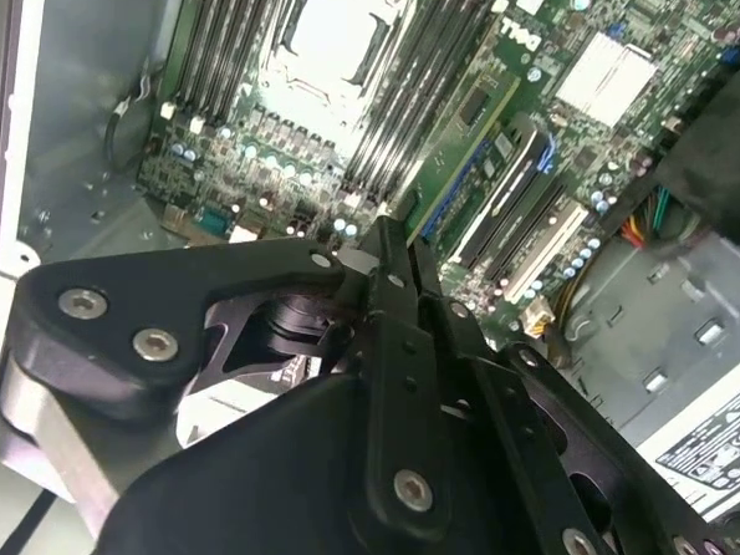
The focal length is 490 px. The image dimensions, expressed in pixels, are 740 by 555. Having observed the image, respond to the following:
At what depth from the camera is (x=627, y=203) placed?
0.325 meters

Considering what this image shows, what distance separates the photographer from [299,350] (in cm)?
11.0

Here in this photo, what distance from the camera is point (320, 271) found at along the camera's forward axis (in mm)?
109

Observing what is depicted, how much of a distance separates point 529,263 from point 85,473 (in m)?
0.339

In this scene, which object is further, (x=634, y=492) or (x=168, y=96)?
(x=168, y=96)

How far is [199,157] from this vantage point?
34.8cm

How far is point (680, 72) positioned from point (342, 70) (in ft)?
0.681

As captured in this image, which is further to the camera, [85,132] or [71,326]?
[85,132]

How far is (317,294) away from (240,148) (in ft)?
0.863

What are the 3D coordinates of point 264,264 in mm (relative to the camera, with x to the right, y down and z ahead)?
(-22, -3, 101)

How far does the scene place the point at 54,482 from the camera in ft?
0.249

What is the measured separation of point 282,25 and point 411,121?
9.8cm

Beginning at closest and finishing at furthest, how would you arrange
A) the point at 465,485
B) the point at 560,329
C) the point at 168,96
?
the point at 465,485 → the point at 168,96 → the point at 560,329

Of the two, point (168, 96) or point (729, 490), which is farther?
point (168, 96)

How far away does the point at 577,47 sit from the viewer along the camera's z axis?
29.6 cm

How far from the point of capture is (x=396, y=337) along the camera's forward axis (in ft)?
0.308

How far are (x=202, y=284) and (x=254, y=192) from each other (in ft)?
0.935

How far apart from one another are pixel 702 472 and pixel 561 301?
0.143 metres

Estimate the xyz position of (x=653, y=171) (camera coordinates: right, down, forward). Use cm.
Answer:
(18.4, -6.9, 31.9)

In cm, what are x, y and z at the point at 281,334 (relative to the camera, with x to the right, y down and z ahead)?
(-2.0, 1.3, 10.9)

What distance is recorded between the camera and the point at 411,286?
0.126 m

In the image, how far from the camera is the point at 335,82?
1.017 ft

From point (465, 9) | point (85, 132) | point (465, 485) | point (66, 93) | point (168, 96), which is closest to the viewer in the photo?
point (465, 485)
